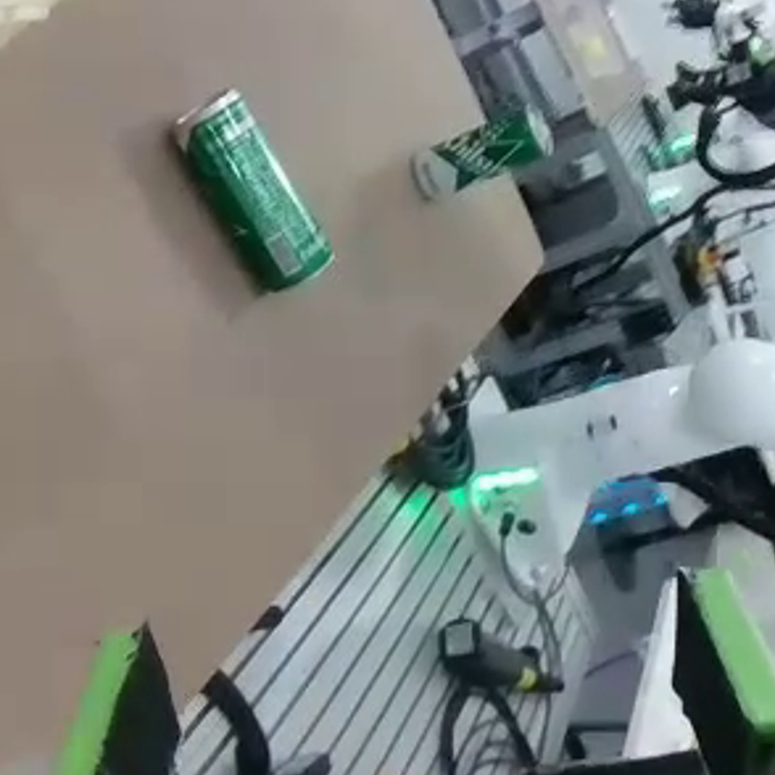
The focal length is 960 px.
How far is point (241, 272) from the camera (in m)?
0.718
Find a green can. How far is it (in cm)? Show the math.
Location: (280, 241)
Edges: (214, 215), (285, 174)
Size in the image = sqrt((285 - 214)**2 + (215 - 174)**2) = 82 px
Real size ~ 5.7 cm
Depth = focal length * real size / size in the image = 960 * 5.7 / 82 = 66.7 cm
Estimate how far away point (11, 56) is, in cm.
55.5
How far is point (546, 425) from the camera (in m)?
1.071
